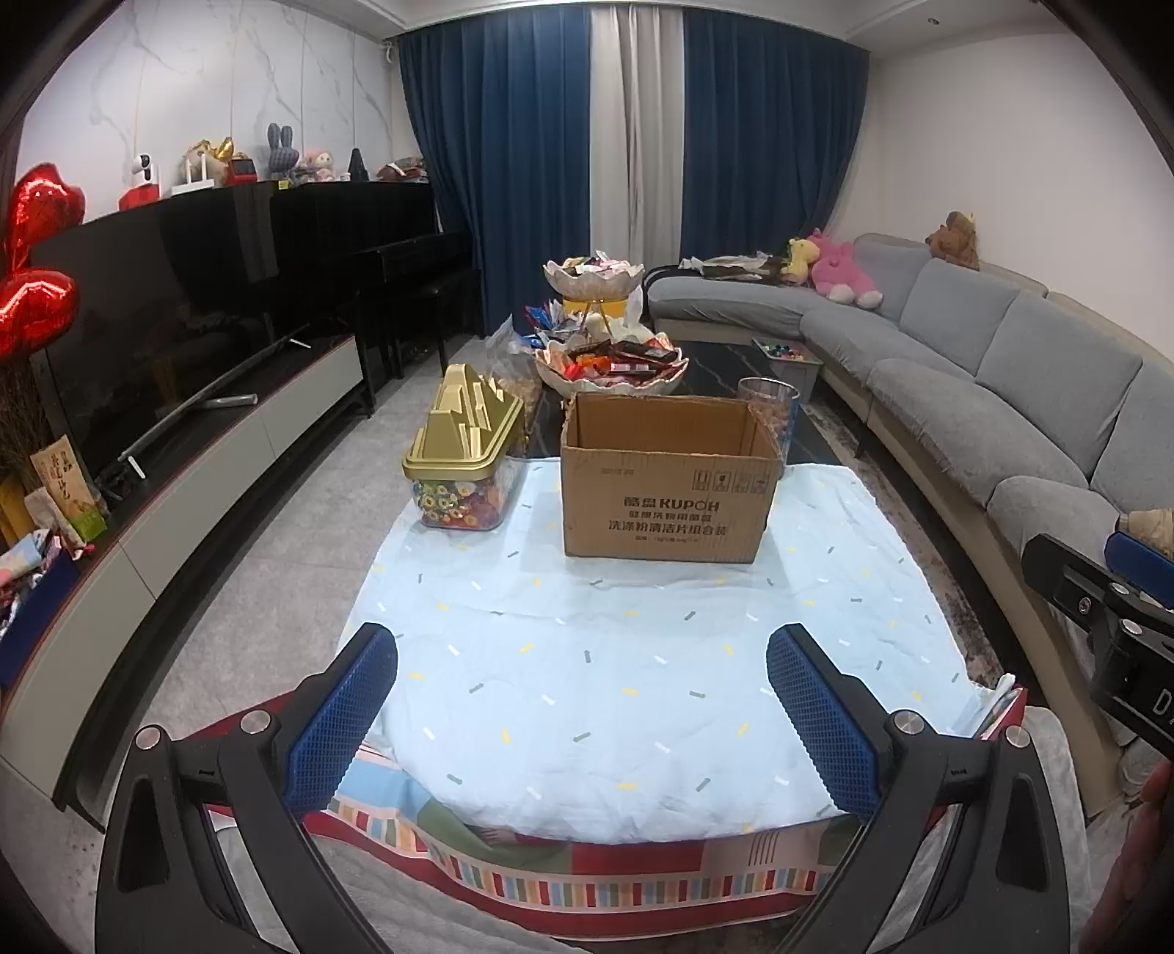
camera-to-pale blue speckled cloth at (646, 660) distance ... 42 cm
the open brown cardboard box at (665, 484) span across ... 23 cm
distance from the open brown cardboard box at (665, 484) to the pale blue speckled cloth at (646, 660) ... 18 cm
